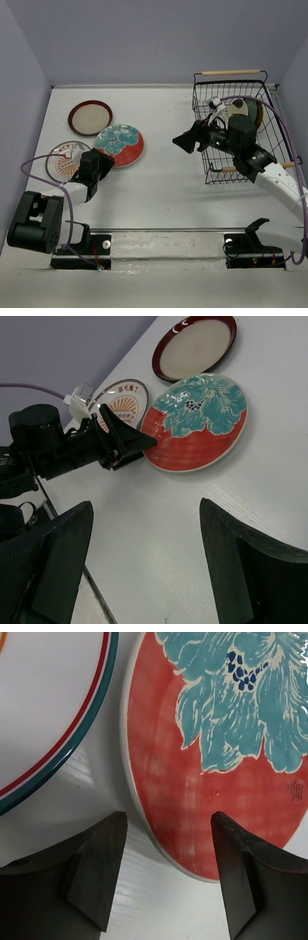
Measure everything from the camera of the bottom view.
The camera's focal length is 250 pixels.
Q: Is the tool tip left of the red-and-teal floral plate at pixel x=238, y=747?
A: yes
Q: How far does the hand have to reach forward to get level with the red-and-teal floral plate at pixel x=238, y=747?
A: Still 63 mm.
